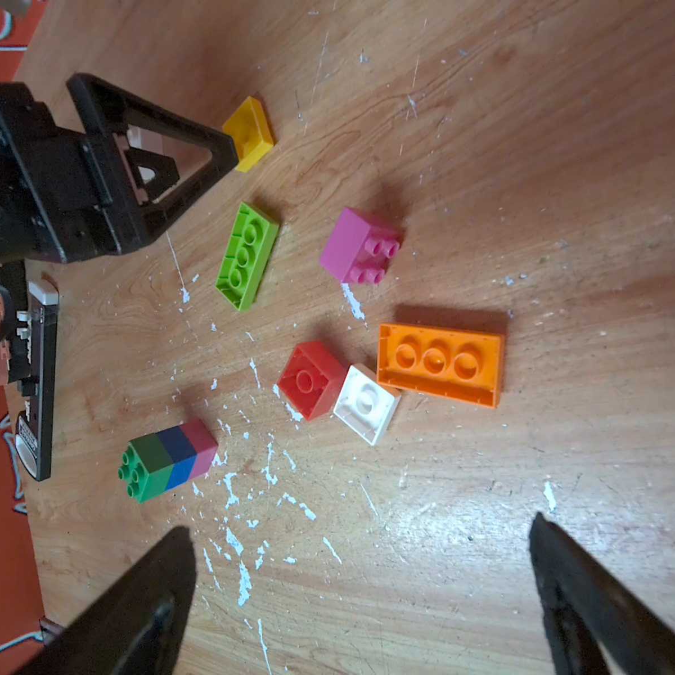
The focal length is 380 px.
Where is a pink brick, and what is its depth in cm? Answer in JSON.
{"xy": [365, 240], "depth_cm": 18.5}
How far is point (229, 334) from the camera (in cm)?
29.8
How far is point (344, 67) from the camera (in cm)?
22.0
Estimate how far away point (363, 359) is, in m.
0.229
